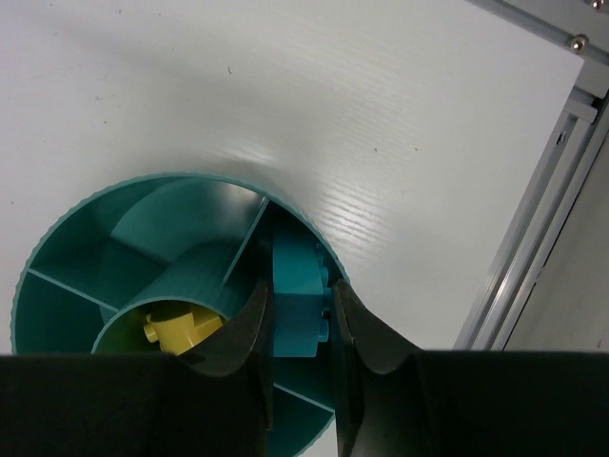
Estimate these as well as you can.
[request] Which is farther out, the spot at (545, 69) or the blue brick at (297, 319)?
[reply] spot at (545, 69)
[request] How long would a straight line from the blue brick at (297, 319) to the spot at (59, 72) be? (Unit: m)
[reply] 0.212
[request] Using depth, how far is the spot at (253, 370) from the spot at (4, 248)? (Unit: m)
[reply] 0.244
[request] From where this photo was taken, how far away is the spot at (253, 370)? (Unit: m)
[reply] 0.080
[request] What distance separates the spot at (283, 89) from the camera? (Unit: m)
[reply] 0.234
